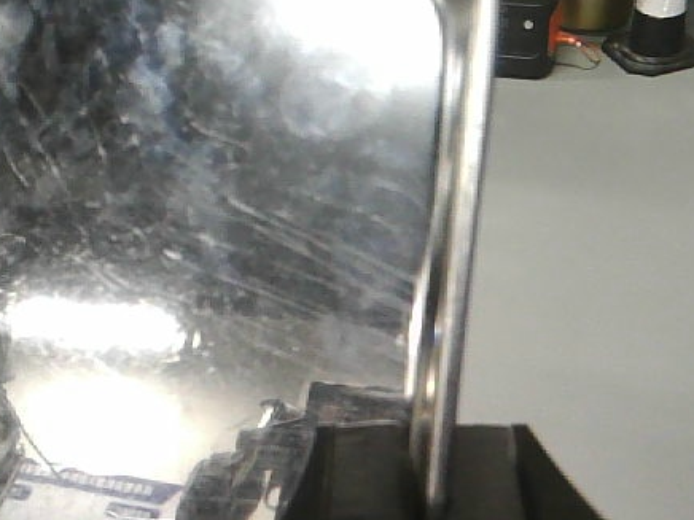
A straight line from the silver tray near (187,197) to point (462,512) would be 11.4 cm long.
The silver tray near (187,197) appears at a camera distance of 18.7 cm.
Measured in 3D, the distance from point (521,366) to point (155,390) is 148.2 cm.
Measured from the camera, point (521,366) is 160.5 cm away.
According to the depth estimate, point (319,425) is 17.9 cm from the camera.
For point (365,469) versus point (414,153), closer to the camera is point (365,469).
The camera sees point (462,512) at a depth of 9.6 cm.
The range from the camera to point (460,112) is 14.6 cm.
